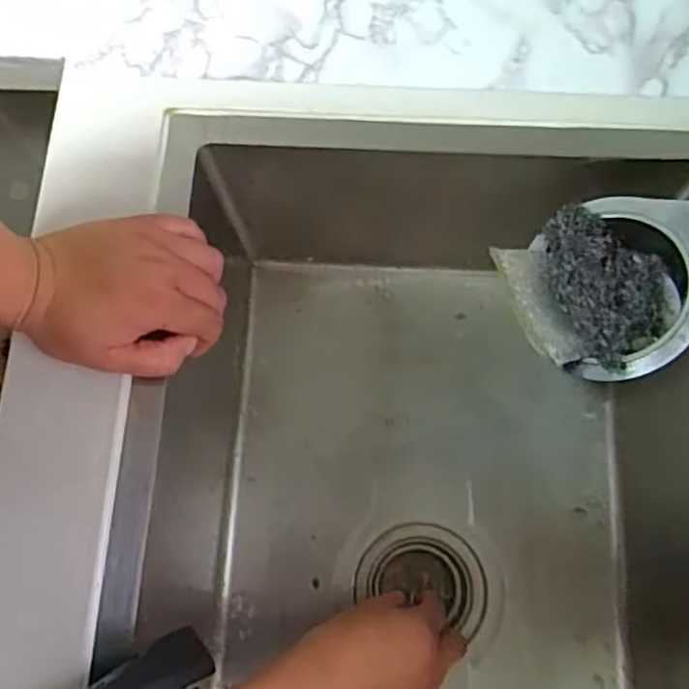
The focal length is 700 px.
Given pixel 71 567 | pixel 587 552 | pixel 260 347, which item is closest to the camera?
pixel 71 567

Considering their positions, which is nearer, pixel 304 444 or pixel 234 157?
pixel 234 157

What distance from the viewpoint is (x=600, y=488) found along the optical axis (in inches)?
23.59

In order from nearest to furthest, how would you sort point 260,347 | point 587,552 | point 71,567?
1. point 71,567
2. point 587,552
3. point 260,347

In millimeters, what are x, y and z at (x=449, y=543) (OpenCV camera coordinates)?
(90, 170, 597)

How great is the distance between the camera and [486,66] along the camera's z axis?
19.66 inches

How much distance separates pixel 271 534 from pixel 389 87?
0.373 m

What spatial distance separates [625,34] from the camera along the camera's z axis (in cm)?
49.9

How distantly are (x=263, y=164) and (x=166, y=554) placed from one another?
0.296m

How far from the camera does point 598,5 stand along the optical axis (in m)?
0.507

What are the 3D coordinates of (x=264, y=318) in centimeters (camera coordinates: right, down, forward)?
(-7.4, -2.4, 65.0)

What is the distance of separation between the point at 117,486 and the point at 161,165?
22.3 centimetres

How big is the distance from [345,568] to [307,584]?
0.115ft

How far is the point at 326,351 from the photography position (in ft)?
2.132

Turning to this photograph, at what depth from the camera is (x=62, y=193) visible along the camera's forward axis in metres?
0.477

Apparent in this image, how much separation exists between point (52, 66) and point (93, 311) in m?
0.229

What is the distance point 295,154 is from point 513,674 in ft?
1.470

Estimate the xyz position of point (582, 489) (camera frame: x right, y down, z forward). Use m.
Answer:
(0.204, 0.124, 0.600)

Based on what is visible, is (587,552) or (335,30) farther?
(587,552)

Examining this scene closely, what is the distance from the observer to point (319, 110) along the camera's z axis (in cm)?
49.7

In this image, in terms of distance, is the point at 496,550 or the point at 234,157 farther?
the point at 496,550

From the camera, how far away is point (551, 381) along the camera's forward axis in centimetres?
62.3

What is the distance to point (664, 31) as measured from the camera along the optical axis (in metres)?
0.499
